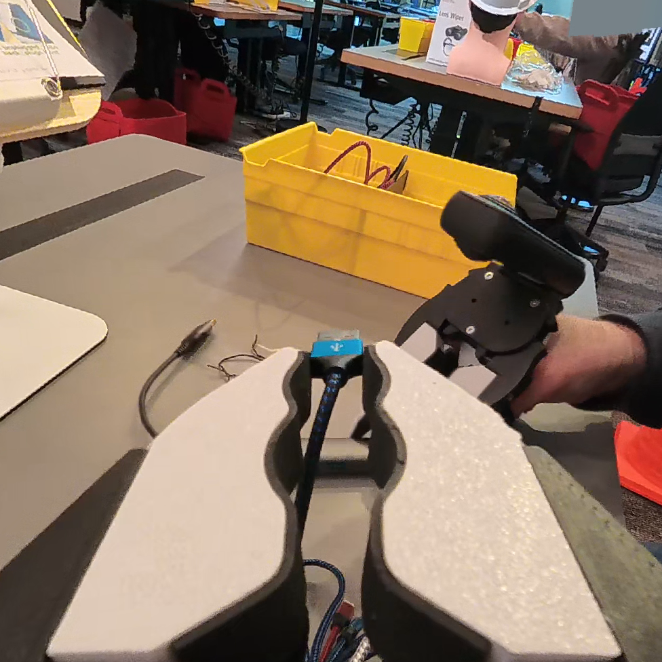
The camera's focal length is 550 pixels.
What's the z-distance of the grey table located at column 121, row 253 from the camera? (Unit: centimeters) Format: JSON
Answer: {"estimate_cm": 58}
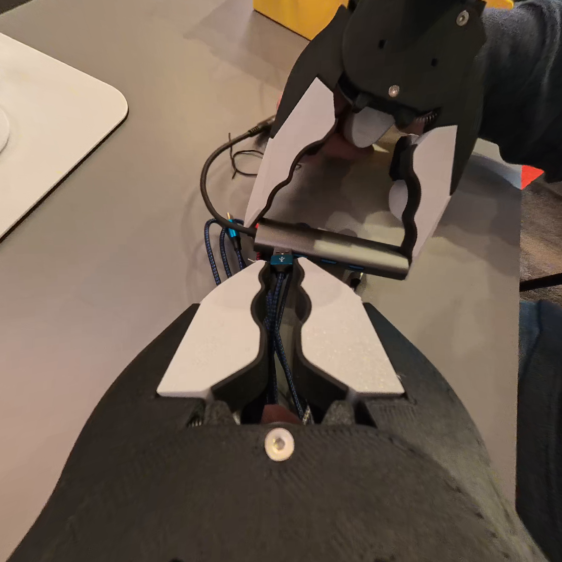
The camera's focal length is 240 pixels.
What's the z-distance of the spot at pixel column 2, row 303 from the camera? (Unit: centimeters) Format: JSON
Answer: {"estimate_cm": 15}
